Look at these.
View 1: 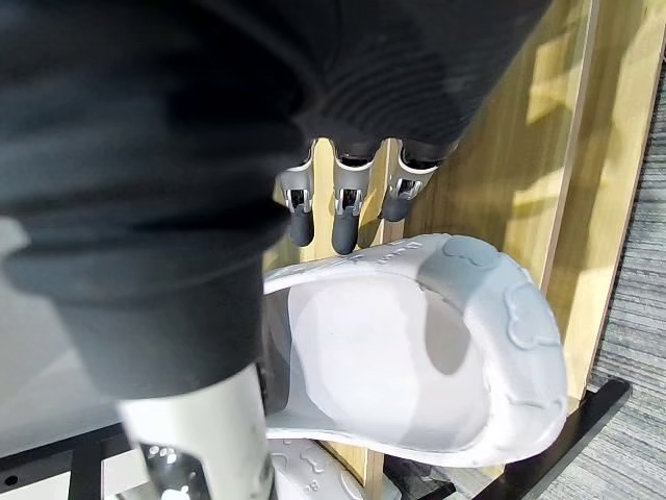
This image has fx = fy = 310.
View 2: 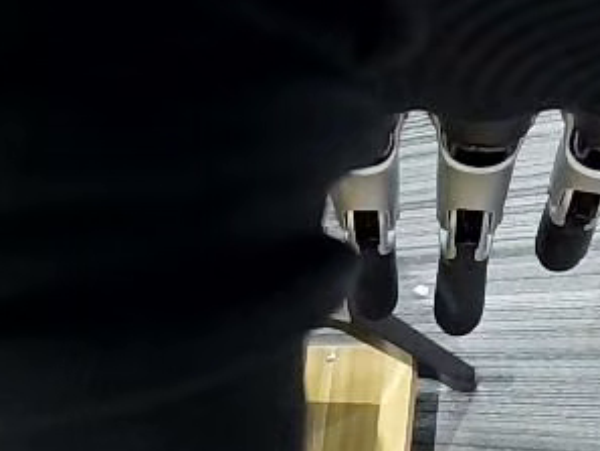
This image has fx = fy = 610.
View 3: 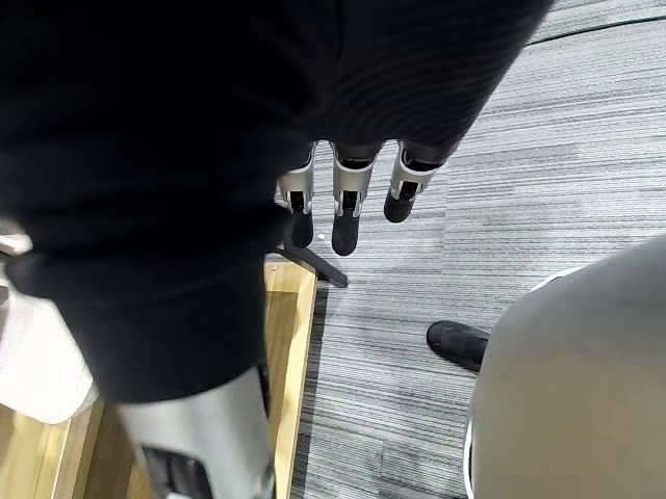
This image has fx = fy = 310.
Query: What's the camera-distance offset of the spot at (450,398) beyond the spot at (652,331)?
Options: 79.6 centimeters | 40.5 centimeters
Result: 40.5 centimeters
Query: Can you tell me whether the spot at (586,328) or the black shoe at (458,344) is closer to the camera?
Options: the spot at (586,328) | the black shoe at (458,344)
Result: the spot at (586,328)
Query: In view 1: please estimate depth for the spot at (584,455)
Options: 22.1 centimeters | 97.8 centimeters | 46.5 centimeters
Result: 46.5 centimeters
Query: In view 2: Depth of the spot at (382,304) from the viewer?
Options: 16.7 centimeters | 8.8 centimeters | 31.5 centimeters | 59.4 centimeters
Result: 16.7 centimeters
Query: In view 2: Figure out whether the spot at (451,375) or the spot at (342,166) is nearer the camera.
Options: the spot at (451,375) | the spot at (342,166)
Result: the spot at (342,166)
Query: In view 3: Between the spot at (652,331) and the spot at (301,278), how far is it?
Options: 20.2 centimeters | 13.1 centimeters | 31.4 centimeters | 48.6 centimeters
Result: 48.6 centimeters
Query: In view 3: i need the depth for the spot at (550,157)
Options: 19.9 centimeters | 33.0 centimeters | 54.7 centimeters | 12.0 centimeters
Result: 54.7 centimeters
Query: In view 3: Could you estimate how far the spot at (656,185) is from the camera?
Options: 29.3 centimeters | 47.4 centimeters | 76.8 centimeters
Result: 47.4 centimeters
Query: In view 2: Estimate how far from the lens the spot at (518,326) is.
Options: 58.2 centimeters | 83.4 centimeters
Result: 58.2 centimeters
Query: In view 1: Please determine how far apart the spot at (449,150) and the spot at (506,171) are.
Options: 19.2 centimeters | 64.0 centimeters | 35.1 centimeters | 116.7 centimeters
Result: 19.2 centimeters
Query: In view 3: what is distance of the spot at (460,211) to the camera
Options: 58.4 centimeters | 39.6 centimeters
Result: 58.4 centimeters
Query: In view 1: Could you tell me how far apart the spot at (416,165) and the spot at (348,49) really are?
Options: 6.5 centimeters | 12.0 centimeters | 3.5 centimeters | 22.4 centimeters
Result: 6.5 centimeters
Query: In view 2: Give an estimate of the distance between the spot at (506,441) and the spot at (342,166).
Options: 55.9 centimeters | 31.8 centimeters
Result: 55.9 centimeters
